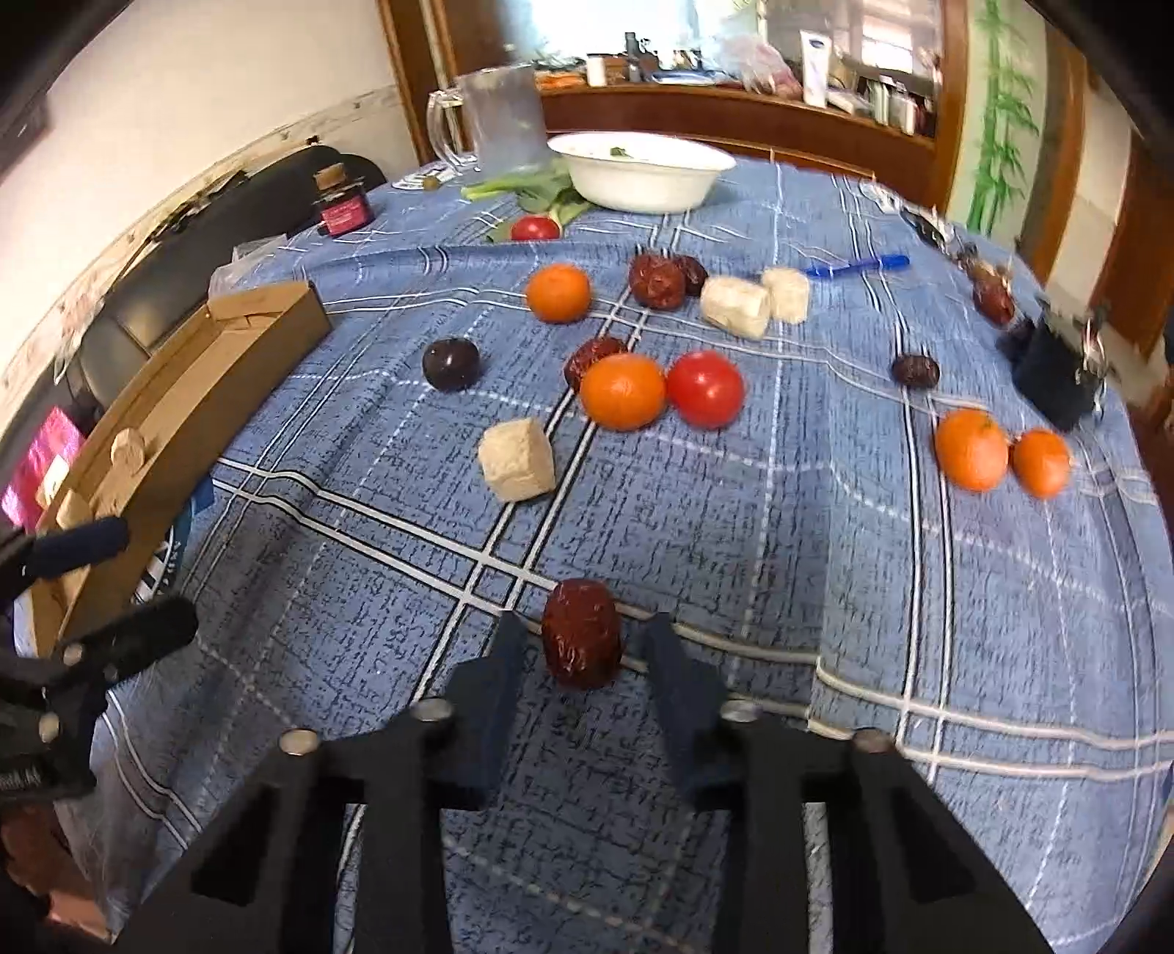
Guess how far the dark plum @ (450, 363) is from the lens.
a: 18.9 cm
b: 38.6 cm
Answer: a
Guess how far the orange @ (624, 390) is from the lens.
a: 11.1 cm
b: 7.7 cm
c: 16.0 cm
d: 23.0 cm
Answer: c
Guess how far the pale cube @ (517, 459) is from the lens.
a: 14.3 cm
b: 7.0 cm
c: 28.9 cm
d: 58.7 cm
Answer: a
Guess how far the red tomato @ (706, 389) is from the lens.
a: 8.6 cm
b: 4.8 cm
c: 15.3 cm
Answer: c
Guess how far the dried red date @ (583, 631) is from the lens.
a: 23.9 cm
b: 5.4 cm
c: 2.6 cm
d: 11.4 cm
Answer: d
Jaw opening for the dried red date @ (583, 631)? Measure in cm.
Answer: 2.1 cm
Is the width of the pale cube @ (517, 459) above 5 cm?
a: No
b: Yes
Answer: a
